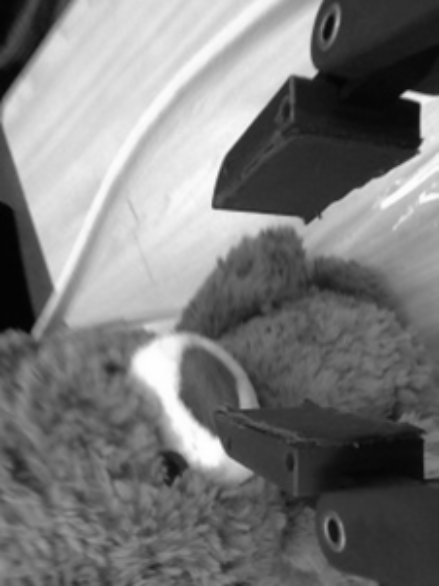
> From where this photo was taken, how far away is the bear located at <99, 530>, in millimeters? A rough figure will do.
139
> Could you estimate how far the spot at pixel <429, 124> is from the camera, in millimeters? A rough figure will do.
311
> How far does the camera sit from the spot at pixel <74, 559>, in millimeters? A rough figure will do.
138
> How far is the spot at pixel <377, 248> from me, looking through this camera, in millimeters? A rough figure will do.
331
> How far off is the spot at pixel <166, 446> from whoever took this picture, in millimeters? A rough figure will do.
155
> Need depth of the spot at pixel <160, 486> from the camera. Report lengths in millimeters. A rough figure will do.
148
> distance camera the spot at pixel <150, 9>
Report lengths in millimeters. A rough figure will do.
452
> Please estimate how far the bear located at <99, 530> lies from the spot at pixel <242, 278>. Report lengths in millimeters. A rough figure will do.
149
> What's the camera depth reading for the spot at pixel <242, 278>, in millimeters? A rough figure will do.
251
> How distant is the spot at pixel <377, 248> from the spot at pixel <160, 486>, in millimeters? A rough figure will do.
245
